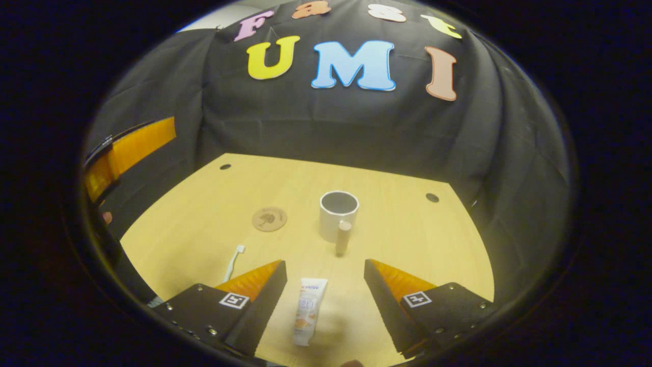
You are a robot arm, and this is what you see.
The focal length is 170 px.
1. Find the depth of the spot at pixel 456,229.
around 13.6 inches
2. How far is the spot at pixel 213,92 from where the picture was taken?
around 25.9 inches
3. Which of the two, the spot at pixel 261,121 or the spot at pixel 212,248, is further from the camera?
the spot at pixel 261,121
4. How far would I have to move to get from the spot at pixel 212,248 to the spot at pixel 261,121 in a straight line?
around 26.8 inches
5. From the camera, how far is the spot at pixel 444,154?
around 21.6 inches
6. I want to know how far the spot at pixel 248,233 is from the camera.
around 13.3 inches
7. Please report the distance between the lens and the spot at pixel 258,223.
around 14.5 inches
